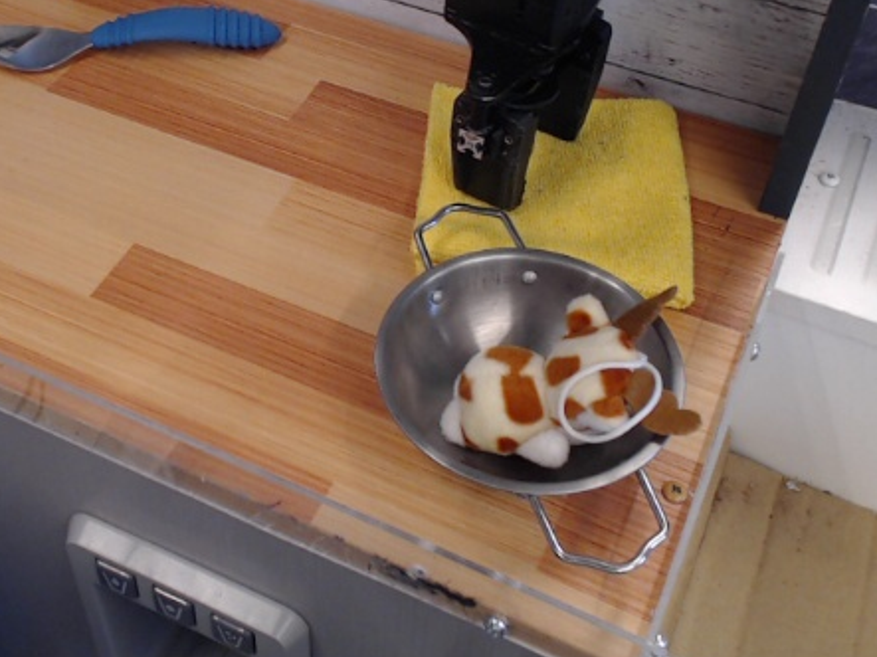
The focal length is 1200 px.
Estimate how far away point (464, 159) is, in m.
0.463
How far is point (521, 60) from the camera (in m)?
0.432
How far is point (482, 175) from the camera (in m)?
0.465
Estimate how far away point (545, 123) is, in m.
0.509
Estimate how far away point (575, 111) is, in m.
0.497
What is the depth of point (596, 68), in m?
0.479
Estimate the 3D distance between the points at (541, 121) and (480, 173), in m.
0.059
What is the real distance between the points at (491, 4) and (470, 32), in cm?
1.3
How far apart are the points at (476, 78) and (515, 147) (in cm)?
3.1
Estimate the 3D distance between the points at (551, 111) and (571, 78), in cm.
1.8
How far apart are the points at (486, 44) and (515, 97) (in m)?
0.023
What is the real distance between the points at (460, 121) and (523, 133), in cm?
2.5
